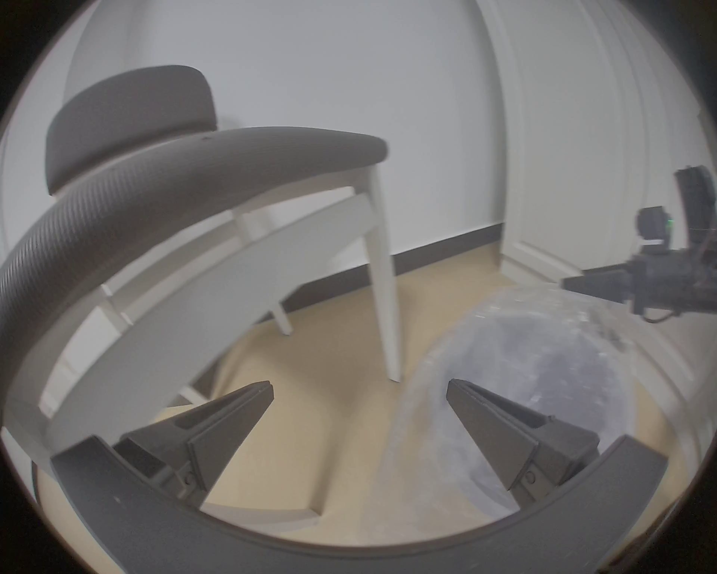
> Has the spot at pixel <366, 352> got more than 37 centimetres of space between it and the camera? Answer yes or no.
yes
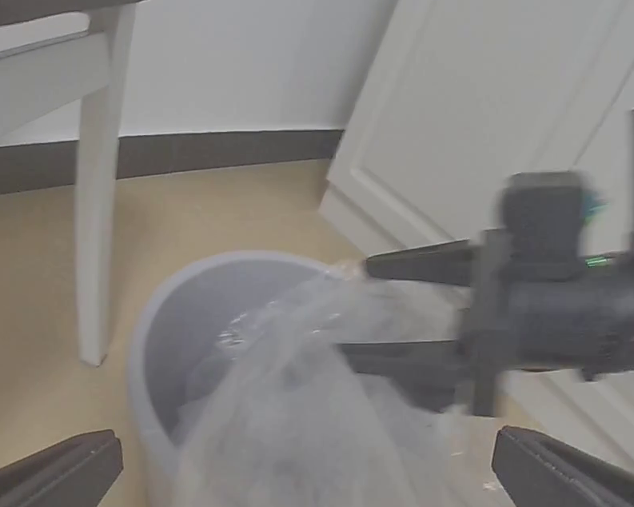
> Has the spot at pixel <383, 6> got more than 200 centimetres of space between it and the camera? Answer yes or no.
no
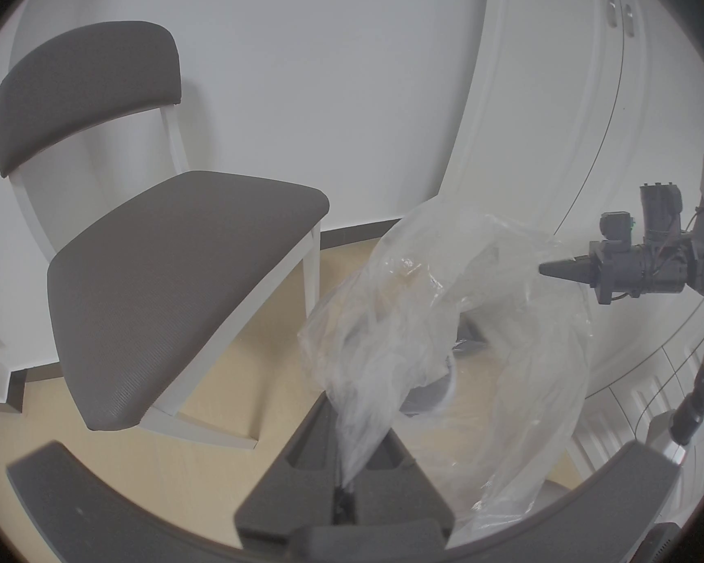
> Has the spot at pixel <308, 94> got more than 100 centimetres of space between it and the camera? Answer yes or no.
no
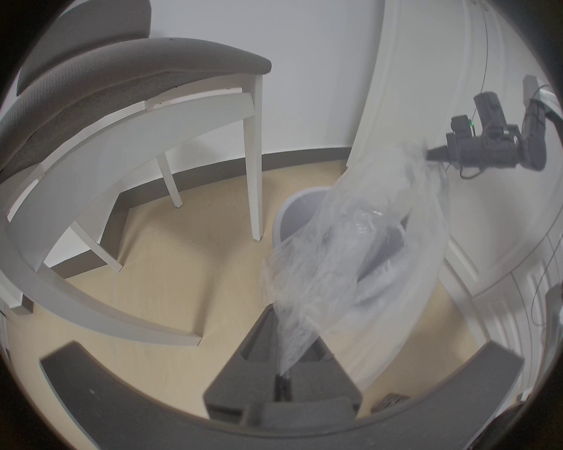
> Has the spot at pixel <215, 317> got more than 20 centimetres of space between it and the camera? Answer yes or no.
yes
